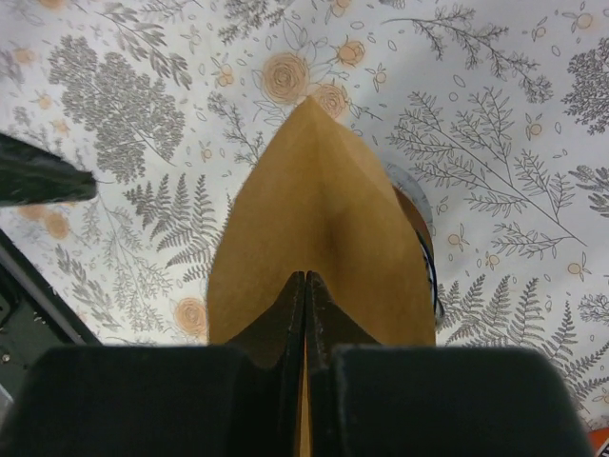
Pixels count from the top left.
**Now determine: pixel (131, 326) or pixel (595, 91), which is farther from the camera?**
pixel (131, 326)

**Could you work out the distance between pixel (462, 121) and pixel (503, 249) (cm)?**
10 centimetres

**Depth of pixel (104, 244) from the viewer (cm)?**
38 centimetres

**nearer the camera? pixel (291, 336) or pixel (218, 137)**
pixel (291, 336)

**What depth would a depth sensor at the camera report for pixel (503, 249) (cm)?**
29 centimetres

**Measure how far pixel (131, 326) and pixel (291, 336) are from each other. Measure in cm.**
36 centimetres

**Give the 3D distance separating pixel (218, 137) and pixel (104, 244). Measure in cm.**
17 centimetres

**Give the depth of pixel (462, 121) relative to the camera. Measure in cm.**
27 centimetres

